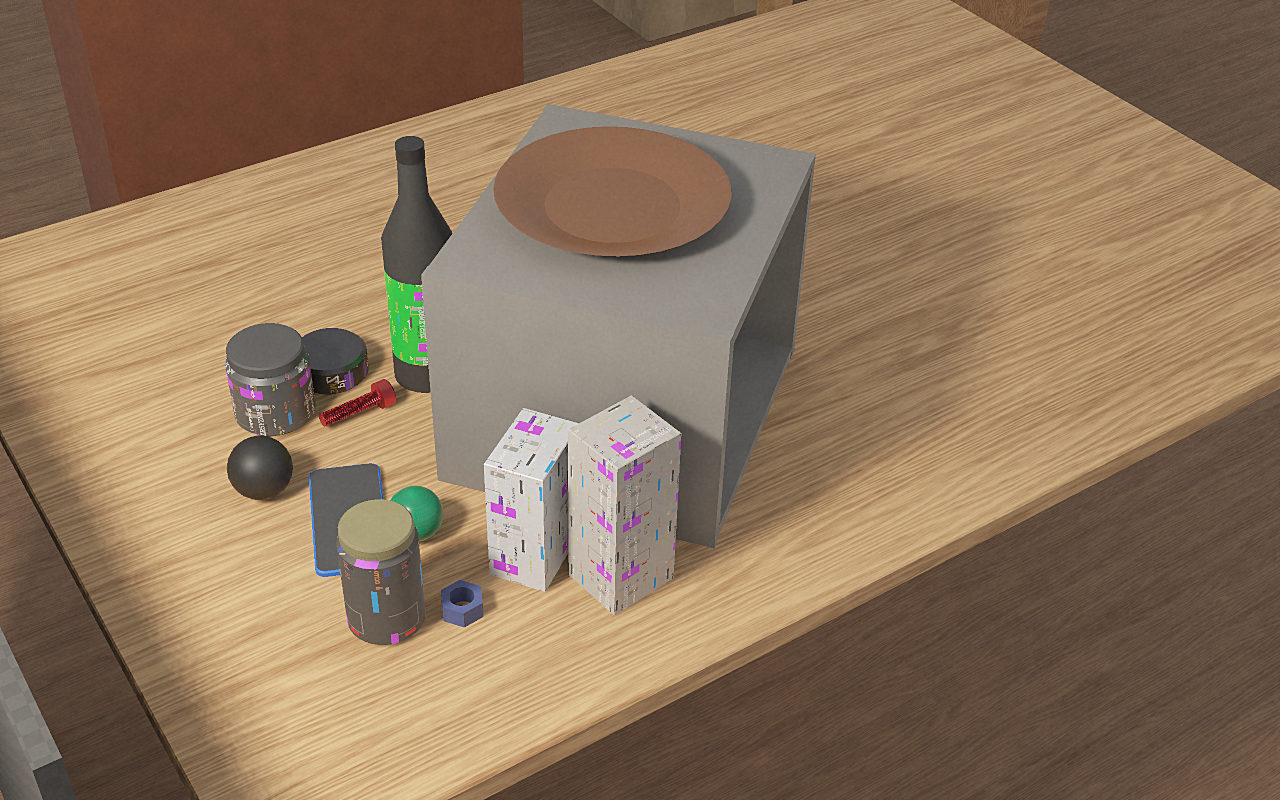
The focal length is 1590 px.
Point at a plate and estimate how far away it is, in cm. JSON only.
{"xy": [612, 191], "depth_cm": 162.2}
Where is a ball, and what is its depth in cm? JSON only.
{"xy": [421, 509], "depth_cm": 157.7}
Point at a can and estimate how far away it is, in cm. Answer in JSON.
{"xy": [336, 359], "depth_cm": 177.7}
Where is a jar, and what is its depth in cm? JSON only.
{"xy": [381, 572], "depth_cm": 143.7}
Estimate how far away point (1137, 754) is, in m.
2.454
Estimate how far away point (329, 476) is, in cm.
167.1
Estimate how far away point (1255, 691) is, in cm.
255.5
